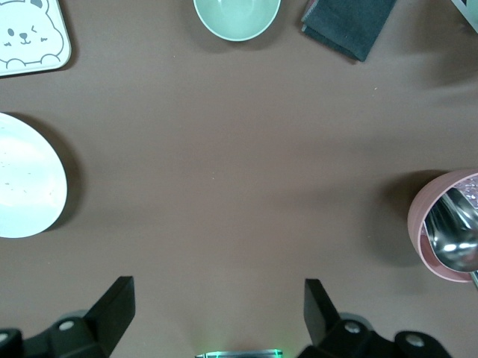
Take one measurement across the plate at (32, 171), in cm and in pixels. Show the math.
Actual size ≈ 18.8 cm
Edge pixels: (33, 129), (33, 234)
Size in pixels = 234 - 129 = 105 px
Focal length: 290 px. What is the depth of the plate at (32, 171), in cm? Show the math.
Depth = focal length · actual size / size in pixels = 290 · 18.8 / 105 = 51.9 cm
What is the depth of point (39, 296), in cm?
59.6
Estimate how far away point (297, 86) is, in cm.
47.5
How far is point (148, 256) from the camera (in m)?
0.570
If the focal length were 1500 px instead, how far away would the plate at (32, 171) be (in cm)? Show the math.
Depth = focal length · actual size / size in pixels = 1500 · 18.8 / 105 = 268.6 cm
